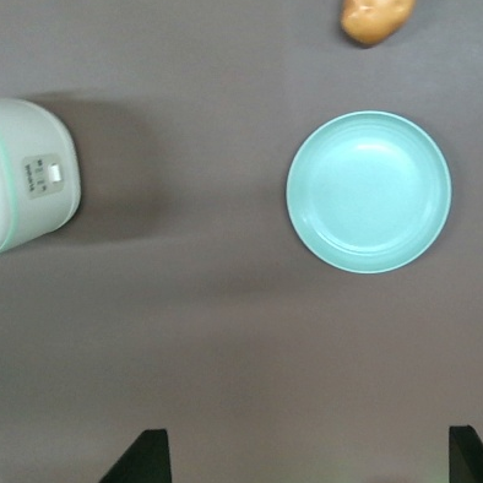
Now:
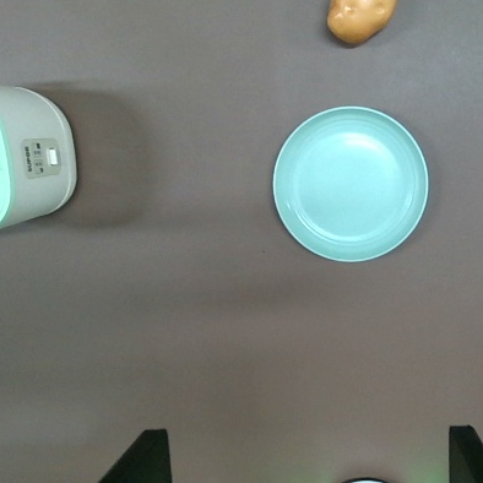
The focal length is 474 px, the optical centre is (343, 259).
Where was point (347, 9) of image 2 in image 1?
[363, 8]
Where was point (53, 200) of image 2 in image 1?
[56, 218]
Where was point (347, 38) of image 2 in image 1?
[363, 39]
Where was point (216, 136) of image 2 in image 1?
[226, 145]
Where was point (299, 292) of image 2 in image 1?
[316, 304]
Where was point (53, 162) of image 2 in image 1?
[55, 178]
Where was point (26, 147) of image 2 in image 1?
[27, 166]
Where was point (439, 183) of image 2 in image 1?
[461, 188]
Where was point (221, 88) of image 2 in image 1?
[230, 95]
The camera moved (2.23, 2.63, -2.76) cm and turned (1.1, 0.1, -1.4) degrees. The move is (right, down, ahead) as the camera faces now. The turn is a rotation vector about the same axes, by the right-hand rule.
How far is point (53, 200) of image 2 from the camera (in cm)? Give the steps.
In image 1: (56, 218)
Lens distortion: small
Without the rotation = (56, 218) rotated by (-1.1, -0.1, 1.4) degrees = (56, 220)
Disparity in y = 220 - 200 = 20 px
Pixels from centre = 220 - 259 = -39 px
Depth = (focal length · move down - pixels from centre · move ahead) / disparity = (474 · 2.63 - (-39) · (-2.76)) / 20 = (1246.62 - 107.64) / 20 = 1138.98 / 20 = 56.9 cm
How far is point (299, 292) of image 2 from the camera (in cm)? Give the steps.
In image 1: (316, 304)
Lens distortion: small
Without the rotation = (316, 304) rotated by (-1.1, -0.1, 1.4) degrees = (314, 313)
Disparity in y = 313 - 292 = 21 px
Pixels from centre = 313 - 259 = 54 px
Depth = (focal length · move down - pixels from centre · move ahead) / disparity = (474 · 2.63 - 54 · (-2.76)) / 21 = (1246.62 - (-149.04)) / 21 = 1395.66 / 21 = 66.5 cm
